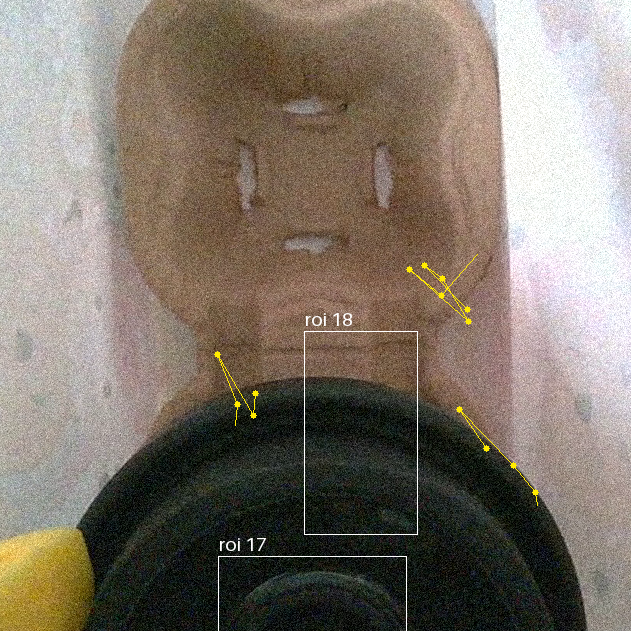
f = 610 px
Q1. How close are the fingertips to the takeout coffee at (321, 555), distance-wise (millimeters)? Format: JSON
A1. {"answer_mm": 8}

